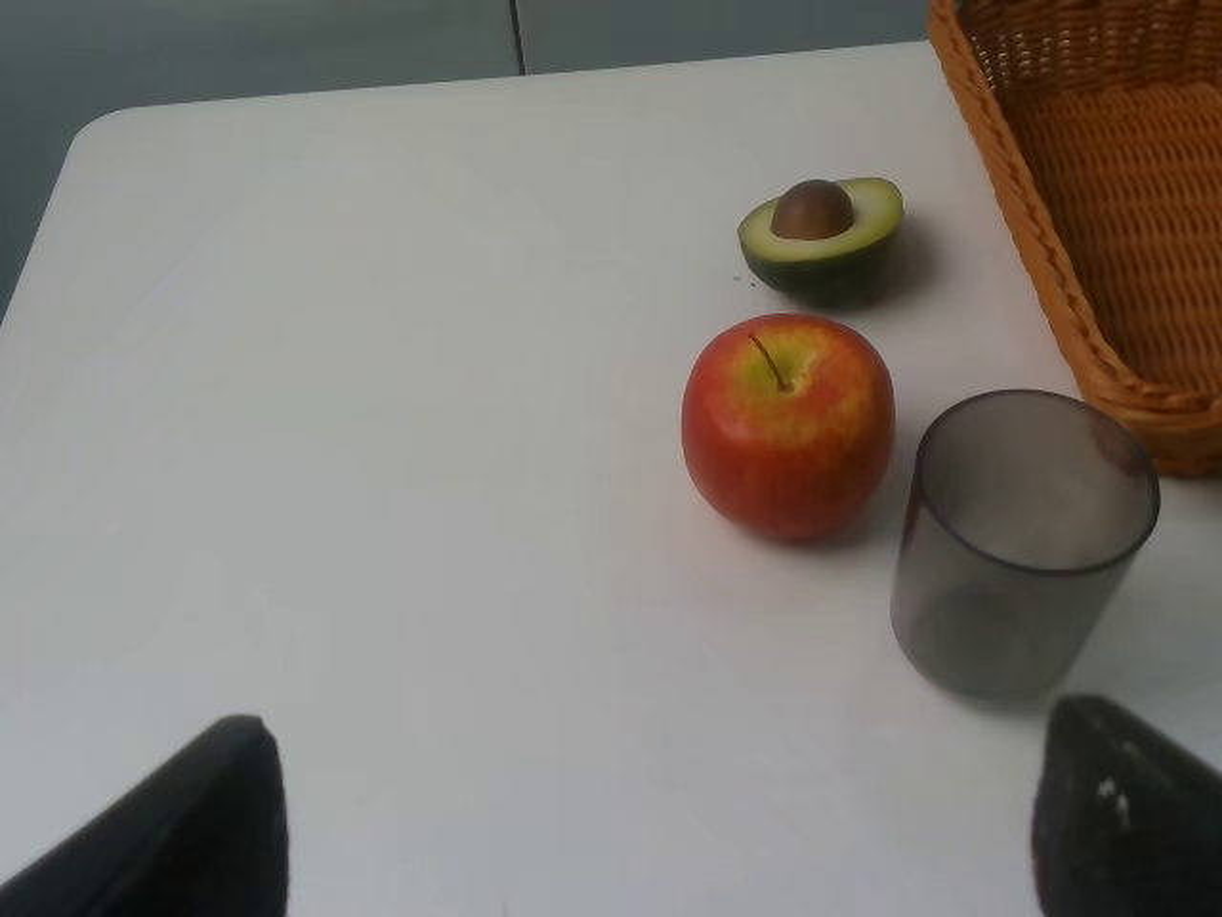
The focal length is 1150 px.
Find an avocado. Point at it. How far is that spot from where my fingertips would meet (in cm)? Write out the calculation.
Where the fingertips would meet: pixel (653, 747), depth ≈ 12.4 cm
Avocado: pixel (821, 230), depth ≈ 49.7 cm
Ahead = object depth - fingertip depth = 49.7 - 12.4 = 37.3 cm
Right of the fingertips ≈ 8.2 cm
Down from the fingertips ≈ -13.1 cm
Total distance = sqrt(ahead^2 + right^2 + down^2) = sqrt(37.3^2 + 8.2^2 + (-13.1)^2) = 40.4 cm
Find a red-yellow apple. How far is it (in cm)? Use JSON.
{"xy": [787, 426], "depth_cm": 39.9}
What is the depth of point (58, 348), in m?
0.53
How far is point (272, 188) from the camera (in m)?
0.60
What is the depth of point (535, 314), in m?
0.53
